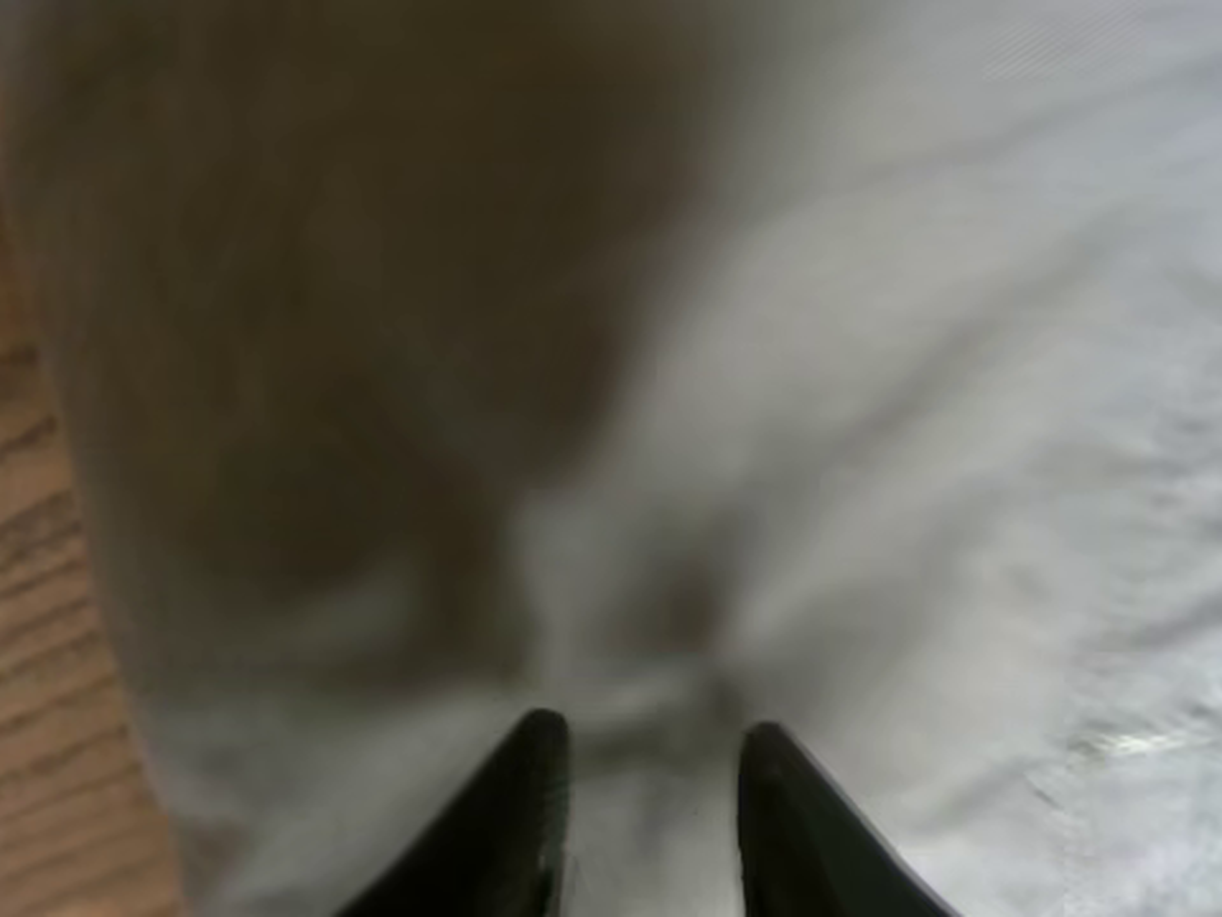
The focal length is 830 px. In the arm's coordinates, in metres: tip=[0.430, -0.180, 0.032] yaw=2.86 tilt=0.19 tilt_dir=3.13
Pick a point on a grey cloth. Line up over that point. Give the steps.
Grey cloth: pixel (703, 365)
Spot straight below the gripper: (616, 607)
Gap right in the picture ~ 0.013 m
Gap up in the picture ~ 0.036 m
Picture right, in the arm's axes = (cos(yaw), sin(yaw)) = (cos(2.86), sin(2.86)) = (-0.961, 0.278)
Picture up, in the arm's axes = (-sin(yaw), cos(yaw)) = (-0.278, -0.961)
Move = gap right * picture right + gap up * picture up = 0.013 * (-0.961, 0.278) + 0.036 * (-0.278, -0.961) = (-0.023, -0.031) m
New position = tip + move = (0.430, -0.180) + (-0.023, -0.031) = (0.407, -0.211) m
Length of the move = sqrt((-0.023)**2 + (-0.031)**2) = 0.039 m
Lined up to begin with (within 0.02 m)? 0.039 >= 0.02, so no
